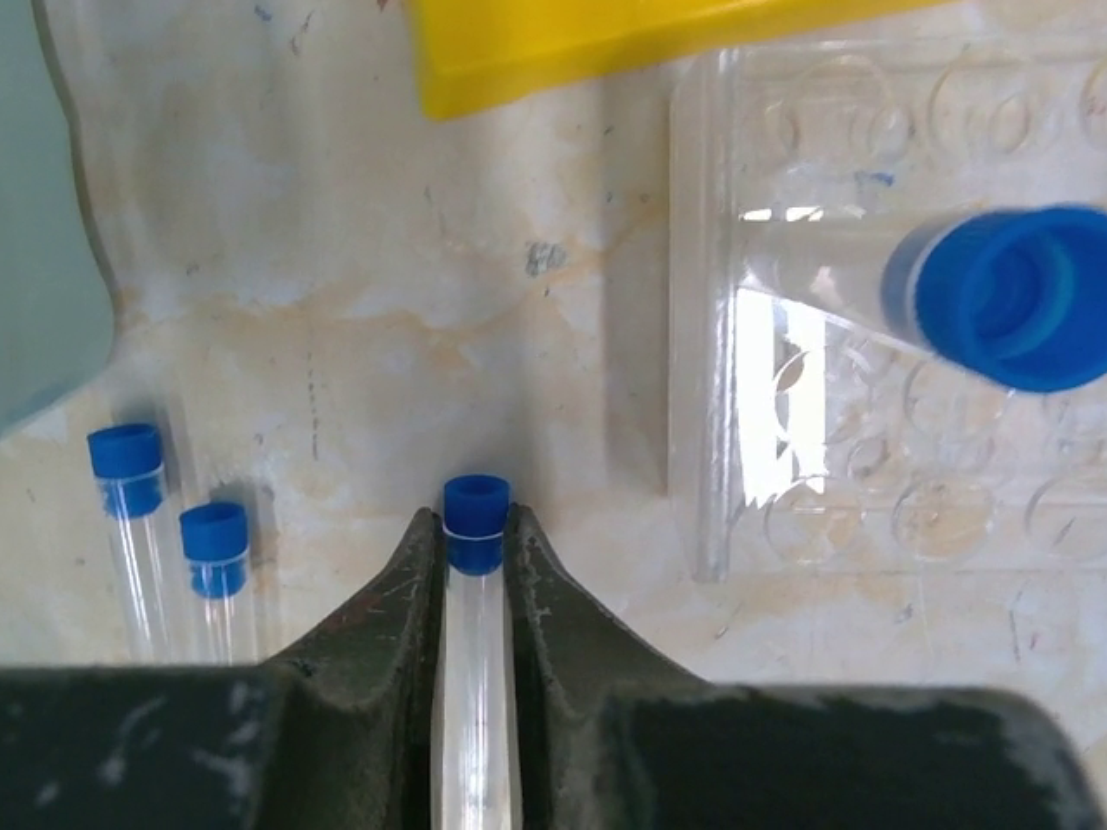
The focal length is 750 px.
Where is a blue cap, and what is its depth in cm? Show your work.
Position in the image: (478, 512)
Edges: (476, 474), (476, 574)
Size in the image = 574 - 474 = 100 px
True size ≈ 1.9 cm
Distance from the camera = focal length × true size / size in the image = 750 × 1.9 / 100 = 14.2 cm
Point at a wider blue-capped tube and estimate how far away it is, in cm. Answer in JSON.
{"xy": [1040, 294], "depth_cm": 5.4}
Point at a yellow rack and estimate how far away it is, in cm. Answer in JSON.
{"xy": [599, 44], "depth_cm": 11.7}
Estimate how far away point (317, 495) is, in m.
0.154
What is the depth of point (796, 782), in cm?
3.1
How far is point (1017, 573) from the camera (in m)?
0.144
